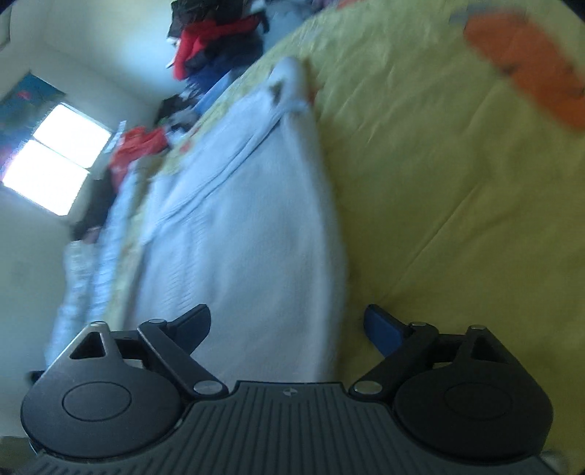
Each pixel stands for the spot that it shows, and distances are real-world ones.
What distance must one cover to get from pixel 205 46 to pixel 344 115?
5.390 feet

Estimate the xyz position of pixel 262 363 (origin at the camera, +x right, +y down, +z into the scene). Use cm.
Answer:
(-2.0, 8.6, 18.5)

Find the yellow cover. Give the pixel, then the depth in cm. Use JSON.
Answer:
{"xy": [457, 183], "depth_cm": 13.7}

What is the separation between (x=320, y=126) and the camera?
0.264 metres

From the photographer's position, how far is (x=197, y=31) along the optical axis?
1264mm

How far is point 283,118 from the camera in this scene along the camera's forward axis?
29.8 centimetres

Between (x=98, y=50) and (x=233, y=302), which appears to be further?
(x=98, y=50)

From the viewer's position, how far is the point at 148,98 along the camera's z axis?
8.138ft

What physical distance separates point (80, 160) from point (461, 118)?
286.4 cm

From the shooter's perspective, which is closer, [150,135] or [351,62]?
[351,62]

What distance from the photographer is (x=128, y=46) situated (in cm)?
182.5

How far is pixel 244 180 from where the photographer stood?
12.84 inches

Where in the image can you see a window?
(55, 161)

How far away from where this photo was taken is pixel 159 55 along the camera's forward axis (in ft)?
6.472

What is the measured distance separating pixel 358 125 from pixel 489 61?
0.458ft

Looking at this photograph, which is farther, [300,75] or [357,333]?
[300,75]

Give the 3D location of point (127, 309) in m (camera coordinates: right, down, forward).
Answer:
(-0.304, 0.120, 0.440)

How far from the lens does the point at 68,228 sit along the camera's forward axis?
1.776 m

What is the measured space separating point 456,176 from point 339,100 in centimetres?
17.3
